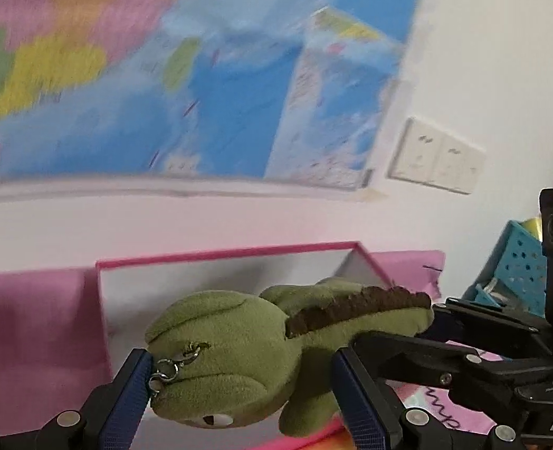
> Does pixel 408,175 or the green plush toy at pixel 242,357 sit farther from the camera?
a. the green plush toy at pixel 242,357
b. pixel 408,175
b
> please estimate depth for pixel 489,235
a. 100 centimetres
b. 49 centimetres
c. 70 centimetres
c
> Between the green plush toy at pixel 242,357 and pixel 408,175, how far is it?
a. 40 centimetres
b. 87 centimetres
a
> delta depth pixel 197,237 vs pixel 134,19?
a. 14 centimetres
b. 8 centimetres
a
> Which is nearest the camera out of pixel 129,48 and pixel 283,55?
a. pixel 129,48
b. pixel 283,55
a
> How far away does pixel 387,271 sit from the point where this was shot?
a. 31 centimetres
b. 51 centimetres
b
> how far is it pixel 387,271 to pixel 283,55
a. 37 centimetres
b. 55 centimetres
a
